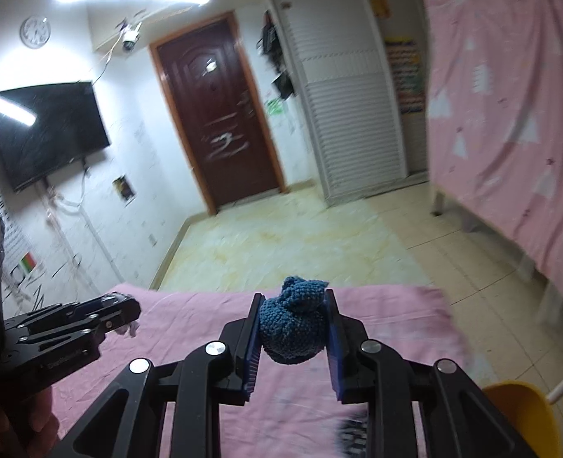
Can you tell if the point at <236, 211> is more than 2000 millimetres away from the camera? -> yes
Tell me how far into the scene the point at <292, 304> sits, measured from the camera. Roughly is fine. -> 97 millimetres
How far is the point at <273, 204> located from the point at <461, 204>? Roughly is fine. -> 1727 millimetres
